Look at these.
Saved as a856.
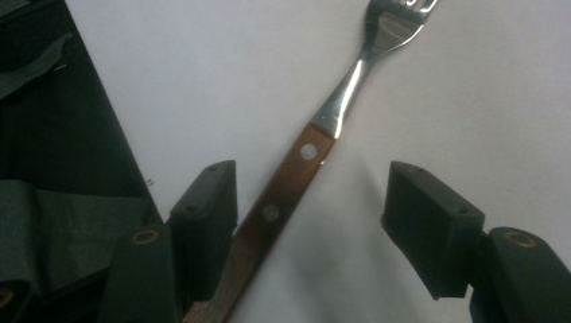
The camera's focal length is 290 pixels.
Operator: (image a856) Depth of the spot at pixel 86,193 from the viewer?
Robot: Approximately 19.1 cm.
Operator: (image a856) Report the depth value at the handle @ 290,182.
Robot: Approximately 10.9 cm.
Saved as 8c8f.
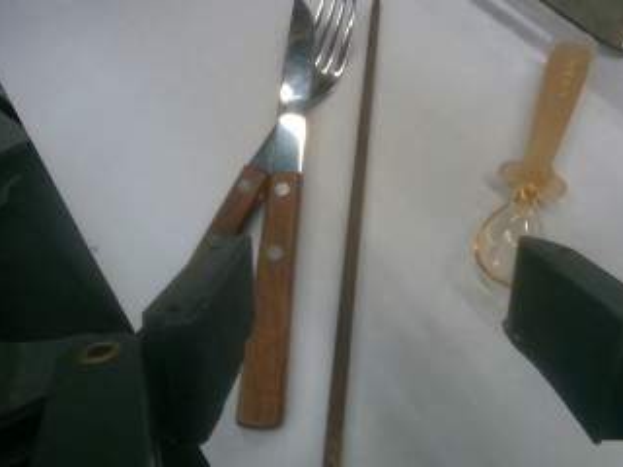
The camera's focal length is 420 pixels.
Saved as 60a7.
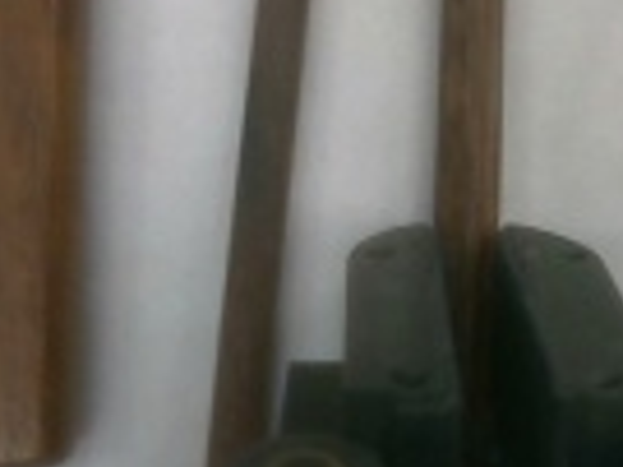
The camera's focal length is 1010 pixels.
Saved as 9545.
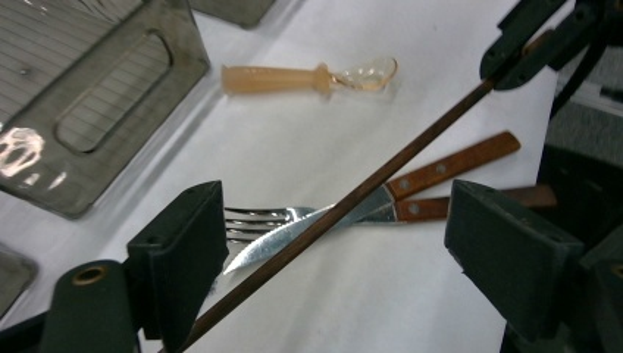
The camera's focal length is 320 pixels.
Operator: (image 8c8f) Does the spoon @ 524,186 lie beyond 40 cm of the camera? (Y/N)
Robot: N.
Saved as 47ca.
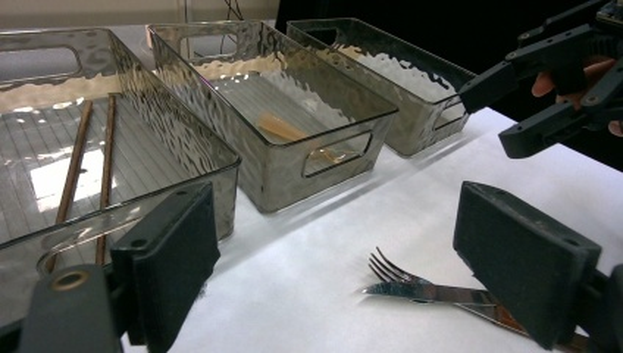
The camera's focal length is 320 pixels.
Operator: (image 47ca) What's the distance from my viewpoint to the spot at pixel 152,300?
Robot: Approximately 6.7 cm.
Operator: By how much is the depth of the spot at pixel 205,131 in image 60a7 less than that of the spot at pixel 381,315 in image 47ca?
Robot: 11.6 cm.
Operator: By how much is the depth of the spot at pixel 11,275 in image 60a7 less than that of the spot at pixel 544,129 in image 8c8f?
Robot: 6.7 cm.
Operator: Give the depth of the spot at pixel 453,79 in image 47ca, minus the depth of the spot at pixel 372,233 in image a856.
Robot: 34.1 cm.
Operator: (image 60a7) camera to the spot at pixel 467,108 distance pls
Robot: Approximately 10.9 cm.
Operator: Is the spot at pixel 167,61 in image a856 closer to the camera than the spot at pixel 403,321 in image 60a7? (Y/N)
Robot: N.
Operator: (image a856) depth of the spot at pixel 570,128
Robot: Approximately 11.6 cm.
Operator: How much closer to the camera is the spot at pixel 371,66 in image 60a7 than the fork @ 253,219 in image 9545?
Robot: 8.6 cm.
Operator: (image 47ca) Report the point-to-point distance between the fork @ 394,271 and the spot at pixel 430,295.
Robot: Approximately 3.1 cm.
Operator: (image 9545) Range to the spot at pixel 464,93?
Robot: Approximately 24.0 cm.
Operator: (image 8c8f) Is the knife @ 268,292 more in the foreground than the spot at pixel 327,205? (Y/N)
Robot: Y.
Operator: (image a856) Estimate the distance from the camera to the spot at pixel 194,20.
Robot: Approximately 12.7 cm.
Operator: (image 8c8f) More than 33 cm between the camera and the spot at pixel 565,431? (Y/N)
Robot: N.
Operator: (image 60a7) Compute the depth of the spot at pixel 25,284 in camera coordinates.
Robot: Approximately 10.4 cm.
